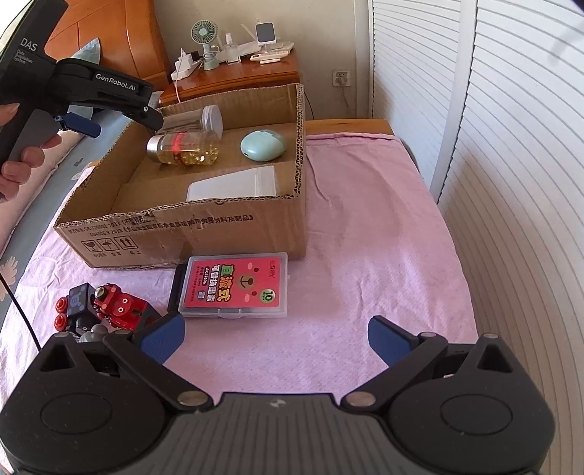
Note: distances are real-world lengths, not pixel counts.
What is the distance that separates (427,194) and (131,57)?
3.791 feet

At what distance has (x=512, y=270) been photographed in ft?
1.146

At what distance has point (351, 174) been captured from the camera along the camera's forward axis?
323 mm

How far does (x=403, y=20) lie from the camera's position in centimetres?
62.8

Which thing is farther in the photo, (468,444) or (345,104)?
(345,104)

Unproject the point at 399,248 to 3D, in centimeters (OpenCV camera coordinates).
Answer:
(10.0, 1.0, 25.0)

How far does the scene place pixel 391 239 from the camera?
0.258 metres

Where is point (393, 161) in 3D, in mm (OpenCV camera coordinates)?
(128, -96, 334)

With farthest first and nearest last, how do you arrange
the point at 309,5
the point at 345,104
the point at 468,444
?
the point at 345,104 > the point at 309,5 > the point at 468,444

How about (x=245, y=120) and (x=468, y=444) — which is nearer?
(x=468, y=444)

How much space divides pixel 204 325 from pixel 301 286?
3.49 inches

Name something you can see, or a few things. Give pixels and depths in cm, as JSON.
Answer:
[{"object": "black-and-red toy block", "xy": [73, 307], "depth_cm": 21.3}, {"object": "red toy", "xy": [121, 305], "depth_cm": 18.8}, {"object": "pink card case", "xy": [236, 286], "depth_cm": 22.2}, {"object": "pink cloth", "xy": [364, 224], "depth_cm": 27.3}, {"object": "white container", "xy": [234, 184], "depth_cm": 24.7}]

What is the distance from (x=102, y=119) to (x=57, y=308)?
3.155 feet

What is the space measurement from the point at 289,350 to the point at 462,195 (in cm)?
49.2

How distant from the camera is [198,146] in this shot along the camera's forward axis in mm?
328

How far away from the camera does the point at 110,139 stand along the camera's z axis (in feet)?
2.344

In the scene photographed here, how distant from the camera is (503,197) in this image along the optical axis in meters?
0.364

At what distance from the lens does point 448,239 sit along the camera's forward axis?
254mm
